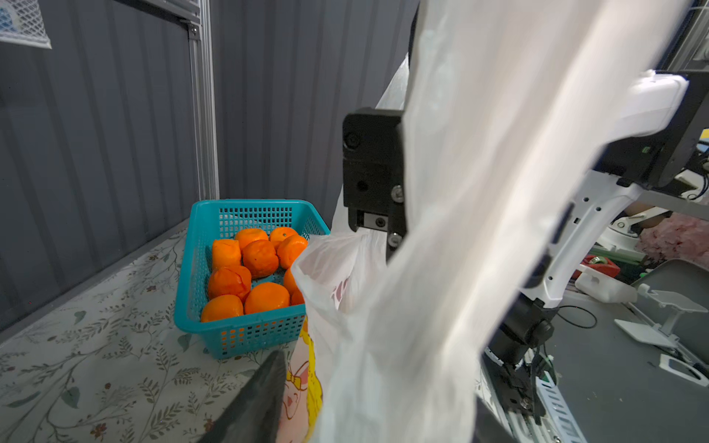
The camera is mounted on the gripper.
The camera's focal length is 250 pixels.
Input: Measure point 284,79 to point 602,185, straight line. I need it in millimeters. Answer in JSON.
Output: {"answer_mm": 637}
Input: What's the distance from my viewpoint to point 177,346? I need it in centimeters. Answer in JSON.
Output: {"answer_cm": 37.2}
